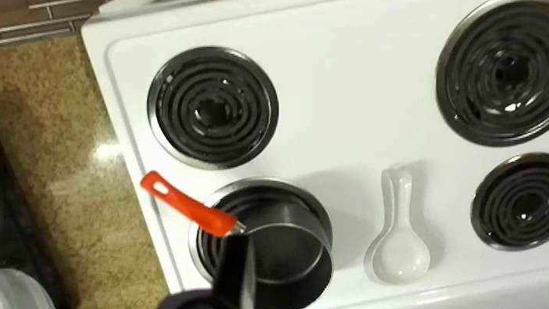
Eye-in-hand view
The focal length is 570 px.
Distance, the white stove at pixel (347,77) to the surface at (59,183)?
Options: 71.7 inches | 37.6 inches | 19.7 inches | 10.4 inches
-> 19.7 inches
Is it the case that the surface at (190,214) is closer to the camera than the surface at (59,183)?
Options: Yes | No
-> Yes
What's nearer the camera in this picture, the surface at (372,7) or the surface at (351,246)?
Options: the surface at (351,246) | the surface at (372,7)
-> the surface at (372,7)
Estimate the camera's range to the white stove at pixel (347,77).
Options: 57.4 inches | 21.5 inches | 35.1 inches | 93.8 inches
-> 35.1 inches
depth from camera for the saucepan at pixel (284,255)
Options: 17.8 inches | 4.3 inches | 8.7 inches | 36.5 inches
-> 36.5 inches
